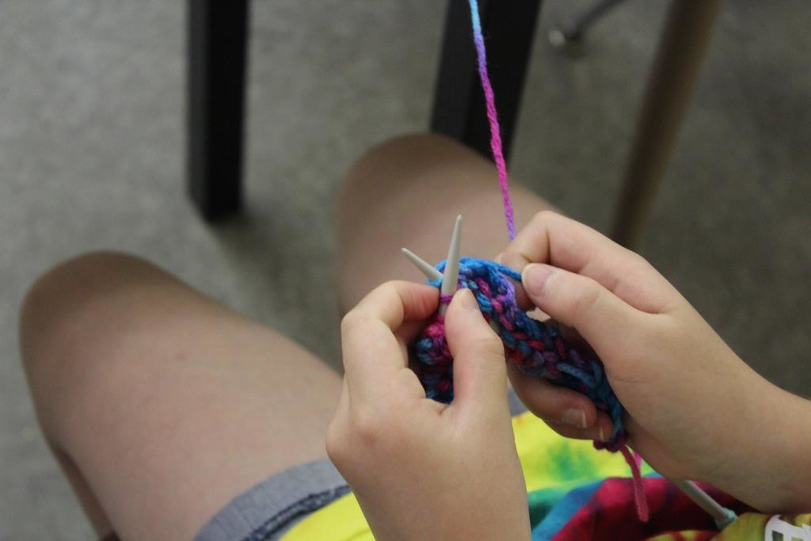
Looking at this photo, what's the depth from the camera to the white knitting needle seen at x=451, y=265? The white knitting needle seen at x=451, y=265 sits 24.2 in from the camera.
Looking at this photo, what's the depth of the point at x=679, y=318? The point at x=679, y=318 sits 24.1 in from the camera.
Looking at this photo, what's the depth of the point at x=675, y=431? The point at x=675, y=431 sits 24.3 in from the camera.
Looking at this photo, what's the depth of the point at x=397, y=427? The point at x=397, y=427 sits 21.8 in from the camera.
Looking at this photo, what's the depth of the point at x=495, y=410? The point at x=495, y=410 sits 22.4 in from the camera.
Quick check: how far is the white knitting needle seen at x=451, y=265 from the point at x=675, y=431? The 3D distance between the white knitting needle seen at x=451, y=265 and the point at x=675, y=431 comes to 5.2 in.
